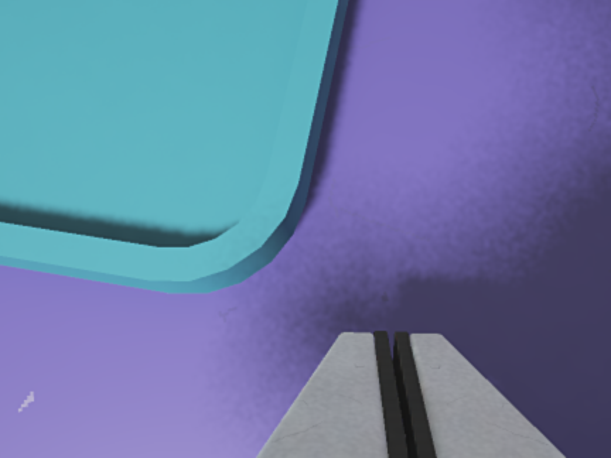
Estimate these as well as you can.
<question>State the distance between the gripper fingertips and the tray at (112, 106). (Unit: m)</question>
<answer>0.080 m</answer>
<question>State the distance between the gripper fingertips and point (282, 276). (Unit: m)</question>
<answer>0.033 m</answer>
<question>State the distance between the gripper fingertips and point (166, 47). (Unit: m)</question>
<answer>0.085 m</answer>
